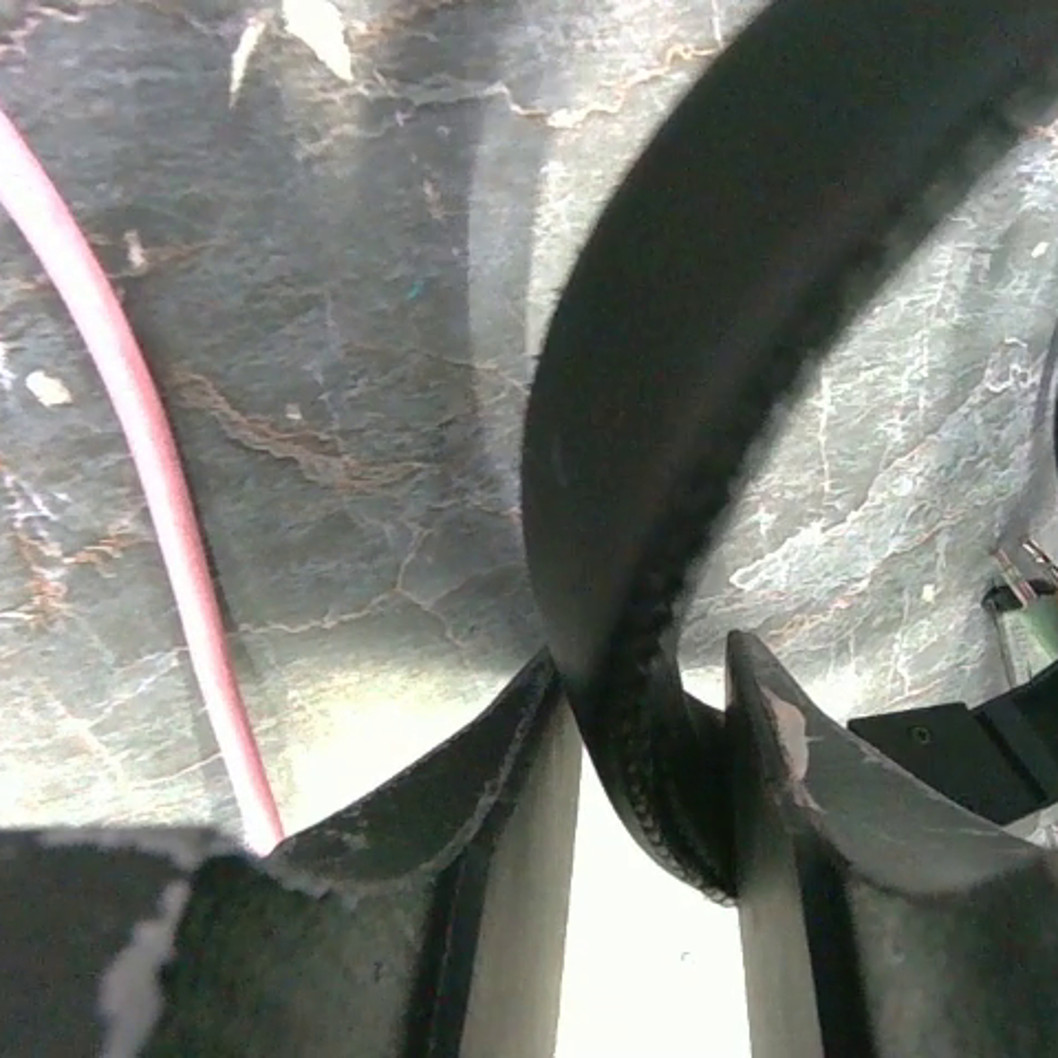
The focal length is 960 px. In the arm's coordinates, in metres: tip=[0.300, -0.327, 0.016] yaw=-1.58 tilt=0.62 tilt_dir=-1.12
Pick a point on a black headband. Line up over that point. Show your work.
Black headband: pixel (702, 333)
Going straight down, the gripper lands at: (622, 623)
Error right in the picture: about -0.013 m (measured in the arm's xy plane; from this camera angle, the point appears right of the landing spot)
Error up in the picture: about 0.068 m
Picture right, in the arm's axes = (cos(yaw), sin(yaw)) = (cos(-1.58), sin(-1.58)) = (-0.009, -1.000)
Picture up, in the arm's axes = (-sin(yaw), cos(yaw)) = (1.000, -0.009)
Move = error right * picture right + error up * picture up = -0.013 * (-0.009, -1.000) + 0.068 * (1.000, -0.009) = (0.068, 0.012) m
Target = tip + move = (0.300, -0.327) + (0.068, 0.012) = (0.368, -0.315) m
Length of the move = sqrt(0.068^2 + 0.012^2) = 0.069 m
Already lined up (within 0.02 m)? 0.069 >= 0.02, so no
